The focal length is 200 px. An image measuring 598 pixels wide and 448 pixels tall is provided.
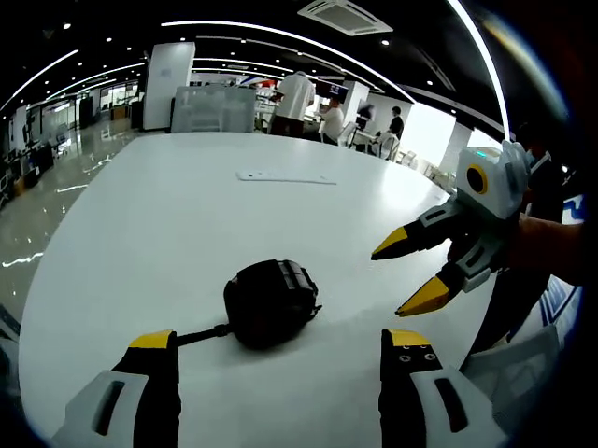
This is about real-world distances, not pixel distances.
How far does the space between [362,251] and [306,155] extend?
0.542 metres

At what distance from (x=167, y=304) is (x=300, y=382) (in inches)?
6.50

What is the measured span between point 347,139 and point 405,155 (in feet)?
6.417

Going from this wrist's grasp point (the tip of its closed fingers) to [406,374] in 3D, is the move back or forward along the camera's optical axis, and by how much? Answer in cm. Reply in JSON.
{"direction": "back", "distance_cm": 5.9}

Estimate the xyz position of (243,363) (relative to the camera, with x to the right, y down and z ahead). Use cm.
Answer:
(-4.3, 12.5, 16.2)

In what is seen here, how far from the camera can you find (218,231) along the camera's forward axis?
0.298m

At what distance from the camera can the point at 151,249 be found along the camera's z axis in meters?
0.236

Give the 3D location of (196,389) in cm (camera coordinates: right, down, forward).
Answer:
(-8.3, 14.2, 12.8)

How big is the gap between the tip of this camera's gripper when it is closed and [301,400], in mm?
104

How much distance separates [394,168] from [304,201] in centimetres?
106.7

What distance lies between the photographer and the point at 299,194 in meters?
0.455

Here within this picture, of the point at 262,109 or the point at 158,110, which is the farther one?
the point at 158,110

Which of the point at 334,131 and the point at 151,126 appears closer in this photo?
the point at 334,131

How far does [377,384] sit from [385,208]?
48.2 centimetres

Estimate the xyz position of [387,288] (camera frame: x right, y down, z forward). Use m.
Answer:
(0.161, 0.085, 0.282)

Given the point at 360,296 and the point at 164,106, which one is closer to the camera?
the point at 360,296

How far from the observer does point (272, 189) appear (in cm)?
44.7

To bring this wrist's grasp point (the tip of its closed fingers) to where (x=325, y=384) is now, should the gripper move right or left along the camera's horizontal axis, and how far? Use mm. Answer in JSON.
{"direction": "right", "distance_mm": 36}

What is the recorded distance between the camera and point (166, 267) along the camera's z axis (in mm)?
223

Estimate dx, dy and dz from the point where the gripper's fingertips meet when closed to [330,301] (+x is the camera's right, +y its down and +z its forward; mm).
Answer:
(53, 26, 129)

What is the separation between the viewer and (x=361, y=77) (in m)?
4.039

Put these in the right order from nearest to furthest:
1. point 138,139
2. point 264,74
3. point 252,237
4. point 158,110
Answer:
point 252,237, point 138,139, point 158,110, point 264,74

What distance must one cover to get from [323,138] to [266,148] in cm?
292.5

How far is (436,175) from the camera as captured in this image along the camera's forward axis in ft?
11.583

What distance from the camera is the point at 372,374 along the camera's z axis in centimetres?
17.0

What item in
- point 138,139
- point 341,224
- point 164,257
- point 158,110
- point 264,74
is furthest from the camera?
point 264,74

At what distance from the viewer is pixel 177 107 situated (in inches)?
31.34
